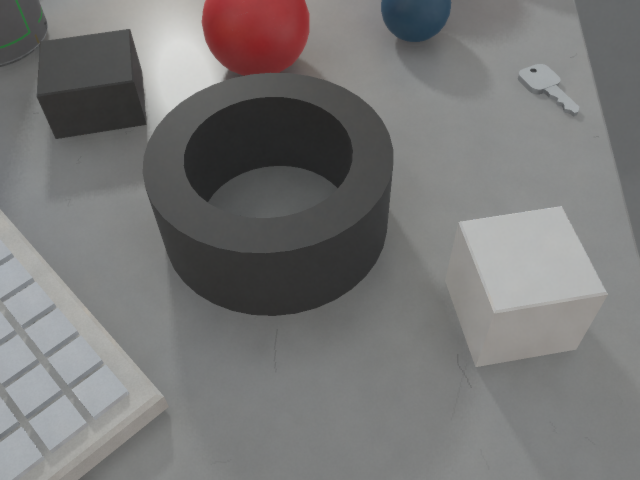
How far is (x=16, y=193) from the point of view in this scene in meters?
0.358

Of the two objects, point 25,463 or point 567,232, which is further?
point 567,232

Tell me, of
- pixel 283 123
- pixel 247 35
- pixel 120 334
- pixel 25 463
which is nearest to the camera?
pixel 25 463

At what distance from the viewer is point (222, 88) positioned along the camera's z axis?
333 millimetres

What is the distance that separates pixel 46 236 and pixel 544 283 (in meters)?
0.237

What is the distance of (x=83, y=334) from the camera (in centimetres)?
28.9

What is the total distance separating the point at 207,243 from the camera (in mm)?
275

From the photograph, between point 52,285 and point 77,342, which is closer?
point 77,342

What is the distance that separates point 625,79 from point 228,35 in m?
1.450

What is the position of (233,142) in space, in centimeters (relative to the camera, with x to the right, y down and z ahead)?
(-4.4, -4.9, 34.4)

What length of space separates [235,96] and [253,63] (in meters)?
0.061

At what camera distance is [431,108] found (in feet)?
1.287

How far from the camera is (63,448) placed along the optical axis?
259 millimetres

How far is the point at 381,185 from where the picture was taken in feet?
0.958

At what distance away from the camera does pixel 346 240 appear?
0.932 ft

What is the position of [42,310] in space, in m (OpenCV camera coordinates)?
(-0.120, 0.030, 0.293)

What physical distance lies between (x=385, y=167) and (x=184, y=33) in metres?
0.210
